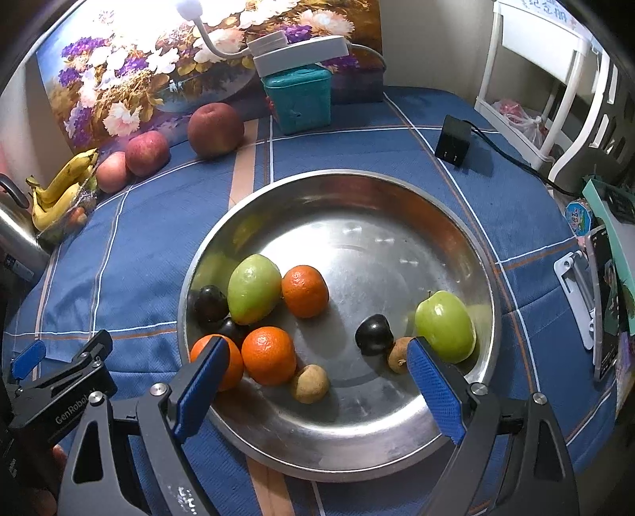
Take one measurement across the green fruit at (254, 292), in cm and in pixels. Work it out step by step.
Actual span ≈ 5.0 cm
Edges: (254, 254), (254, 323)
Span in pixels = 323 - 254 = 69 px
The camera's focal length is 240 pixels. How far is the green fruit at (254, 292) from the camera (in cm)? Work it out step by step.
Depth = focal length · actual span / span in pixels = 240 · 5.0 / 69 = 17.4 cm
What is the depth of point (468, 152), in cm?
25.4
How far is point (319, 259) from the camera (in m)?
0.20
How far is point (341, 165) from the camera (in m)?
0.25
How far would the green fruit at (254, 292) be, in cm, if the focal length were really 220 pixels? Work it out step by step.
Depth = focal length · actual span / span in pixels = 220 · 5.0 / 69 = 15.9 cm
